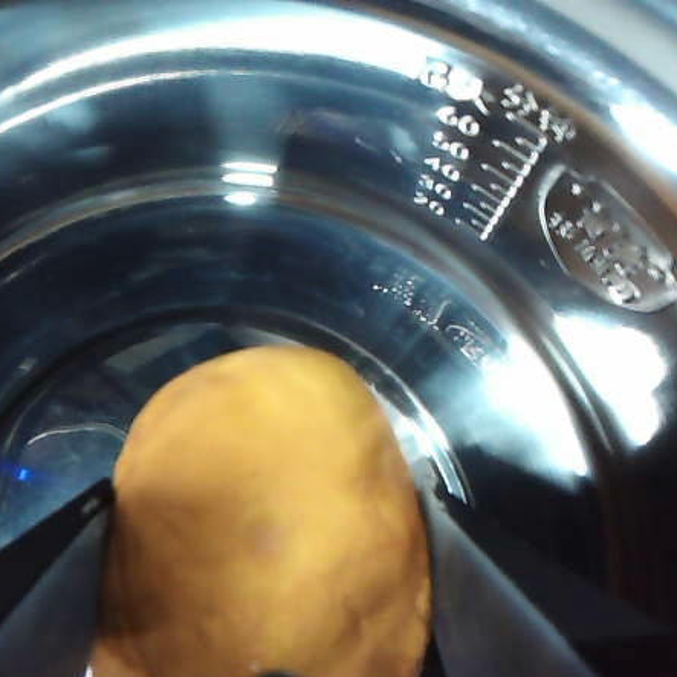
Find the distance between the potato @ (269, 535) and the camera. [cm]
approx. 10.1 cm
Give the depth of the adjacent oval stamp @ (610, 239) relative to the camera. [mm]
approx. 112 mm
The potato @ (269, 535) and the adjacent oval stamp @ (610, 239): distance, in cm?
approx. 7.2 cm
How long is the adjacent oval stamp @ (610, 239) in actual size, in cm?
approx. 2.7 cm
